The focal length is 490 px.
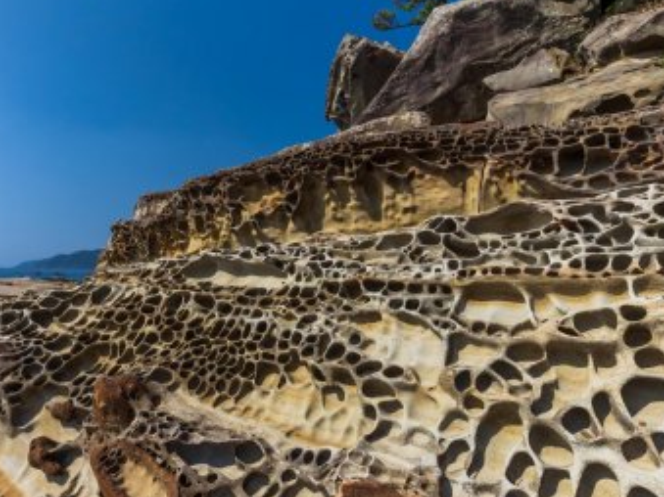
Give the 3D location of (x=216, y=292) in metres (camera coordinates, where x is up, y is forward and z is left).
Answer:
(-0.36, 4.11, 0.97)

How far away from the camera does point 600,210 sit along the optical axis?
3.35 m

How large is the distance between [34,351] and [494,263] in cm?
368

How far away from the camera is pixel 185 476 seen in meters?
2.82

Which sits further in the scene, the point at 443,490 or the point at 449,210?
the point at 449,210

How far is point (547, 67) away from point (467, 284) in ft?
15.3

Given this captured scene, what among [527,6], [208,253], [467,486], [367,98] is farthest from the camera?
[367,98]

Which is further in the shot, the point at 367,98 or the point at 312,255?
the point at 367,98

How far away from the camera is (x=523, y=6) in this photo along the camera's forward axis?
8.07 meters

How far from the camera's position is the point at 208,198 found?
5.36m

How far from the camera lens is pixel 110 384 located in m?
3.44

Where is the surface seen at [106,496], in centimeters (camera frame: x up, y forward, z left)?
(-143, 286, 130)

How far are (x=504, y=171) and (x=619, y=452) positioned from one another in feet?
7.38

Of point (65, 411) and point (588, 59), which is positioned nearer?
point (65, 411)

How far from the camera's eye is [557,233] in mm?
3309

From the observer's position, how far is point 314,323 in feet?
11.5

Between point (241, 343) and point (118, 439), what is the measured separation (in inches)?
39.4

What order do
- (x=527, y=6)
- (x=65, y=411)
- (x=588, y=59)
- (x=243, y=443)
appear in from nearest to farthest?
(x=243, y=443), (x=65, y=411), (x=588, y=59), (x=527, y=6)

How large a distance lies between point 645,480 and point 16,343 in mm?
4474

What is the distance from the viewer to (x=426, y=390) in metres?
2.94

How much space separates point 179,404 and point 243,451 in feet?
2.30

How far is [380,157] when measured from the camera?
442 cm

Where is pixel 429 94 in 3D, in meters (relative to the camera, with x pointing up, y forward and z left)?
(2.55, 8.16, -1.61)
